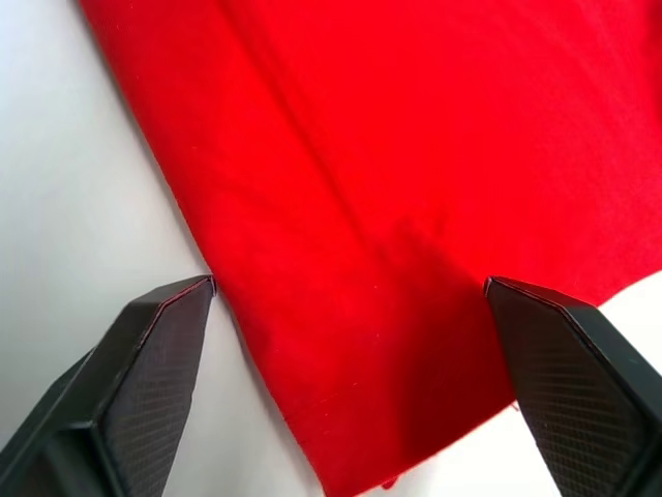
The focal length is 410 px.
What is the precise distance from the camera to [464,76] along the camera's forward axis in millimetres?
124

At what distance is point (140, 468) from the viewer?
0.06m

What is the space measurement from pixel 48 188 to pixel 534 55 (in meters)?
0.15

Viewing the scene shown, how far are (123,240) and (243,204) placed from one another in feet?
0.11

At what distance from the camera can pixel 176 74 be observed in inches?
4.28

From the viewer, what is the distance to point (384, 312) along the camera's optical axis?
100 mm

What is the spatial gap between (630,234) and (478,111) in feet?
0.20

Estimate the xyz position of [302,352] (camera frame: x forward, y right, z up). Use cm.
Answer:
(9.5, -0.7, -2.5)

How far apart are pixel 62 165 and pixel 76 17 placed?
0.05 metres

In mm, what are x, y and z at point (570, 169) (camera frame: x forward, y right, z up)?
(121, 72, 23)

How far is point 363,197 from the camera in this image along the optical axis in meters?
0.11

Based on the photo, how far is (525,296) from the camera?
81 mm

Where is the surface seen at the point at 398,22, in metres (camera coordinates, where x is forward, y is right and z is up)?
(0.125, 0.021, 0.069)

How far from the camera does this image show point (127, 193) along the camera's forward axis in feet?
0.35

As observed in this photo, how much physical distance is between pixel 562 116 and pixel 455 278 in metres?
0.07

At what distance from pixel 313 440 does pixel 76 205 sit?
8.4 cm

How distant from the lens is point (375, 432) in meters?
0.09

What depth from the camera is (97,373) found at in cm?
5.9
